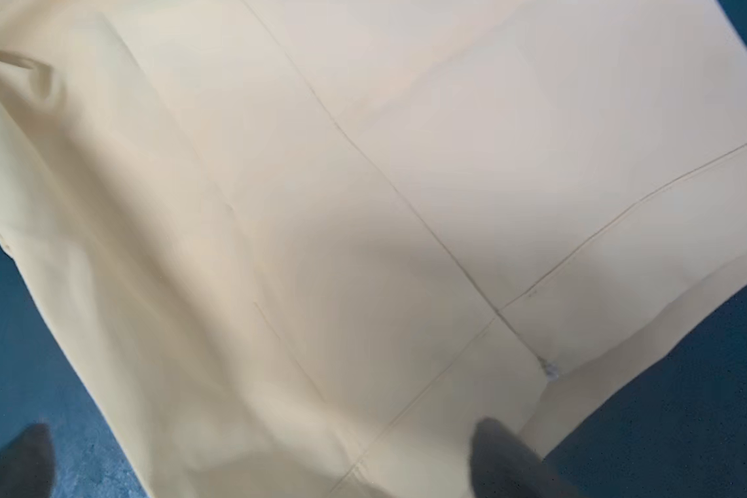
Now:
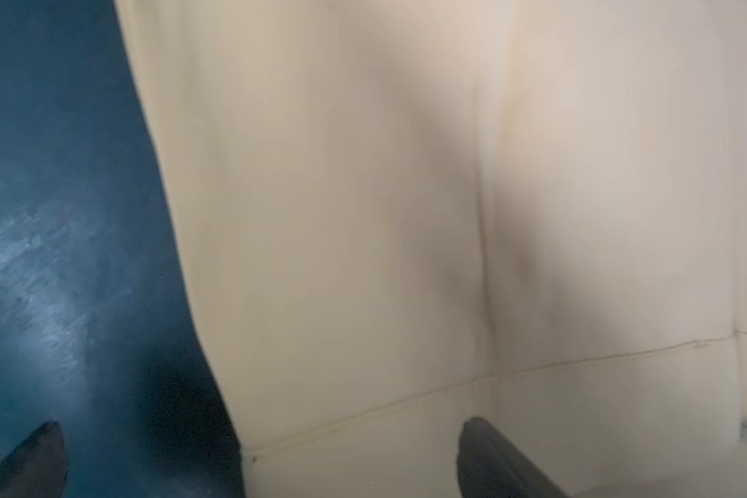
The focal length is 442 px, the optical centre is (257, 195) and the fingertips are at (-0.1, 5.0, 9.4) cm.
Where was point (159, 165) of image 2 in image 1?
[110, 419]
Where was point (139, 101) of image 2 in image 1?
[87, 390]
